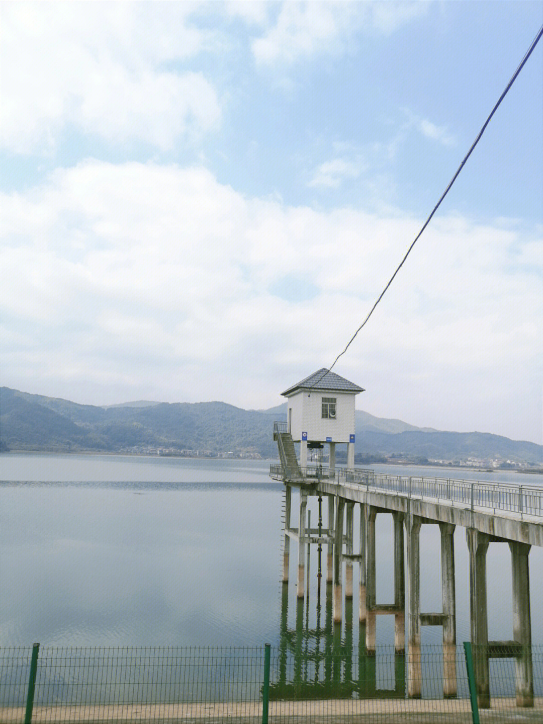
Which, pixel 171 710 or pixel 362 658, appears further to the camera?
pixel 362 658

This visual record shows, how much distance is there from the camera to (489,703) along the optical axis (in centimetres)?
1479

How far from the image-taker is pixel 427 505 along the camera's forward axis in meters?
18.1

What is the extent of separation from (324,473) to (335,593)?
6.32 metres

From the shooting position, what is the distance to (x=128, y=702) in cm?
1811

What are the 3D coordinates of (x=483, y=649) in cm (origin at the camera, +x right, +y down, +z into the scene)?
(524, 709, 1425)

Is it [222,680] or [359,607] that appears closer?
[222,680]

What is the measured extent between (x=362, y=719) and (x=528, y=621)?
4.86 meters

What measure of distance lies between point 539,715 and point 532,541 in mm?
4037

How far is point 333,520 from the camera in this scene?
33.9 m

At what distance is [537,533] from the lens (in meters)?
12.7

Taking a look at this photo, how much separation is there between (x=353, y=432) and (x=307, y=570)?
9.09 meters

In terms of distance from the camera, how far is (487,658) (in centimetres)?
1447

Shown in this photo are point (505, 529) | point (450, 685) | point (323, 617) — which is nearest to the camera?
point (505, 529)

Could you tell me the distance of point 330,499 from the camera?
34625mm

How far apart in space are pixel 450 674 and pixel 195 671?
982cm

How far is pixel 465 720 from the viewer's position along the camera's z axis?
12859mm

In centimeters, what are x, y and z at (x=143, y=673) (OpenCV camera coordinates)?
(-474, 1155, 2141)

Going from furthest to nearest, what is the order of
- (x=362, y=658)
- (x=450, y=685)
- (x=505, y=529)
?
1. (x=362, y=658)
2. (x=450, y=685)
3. (x=505, y=529)

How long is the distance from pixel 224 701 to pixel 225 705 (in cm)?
329

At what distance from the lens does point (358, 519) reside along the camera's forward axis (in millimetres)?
75375

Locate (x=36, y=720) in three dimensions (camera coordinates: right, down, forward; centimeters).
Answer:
(-536, 817, 1317)

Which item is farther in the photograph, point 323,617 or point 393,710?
point 323,617
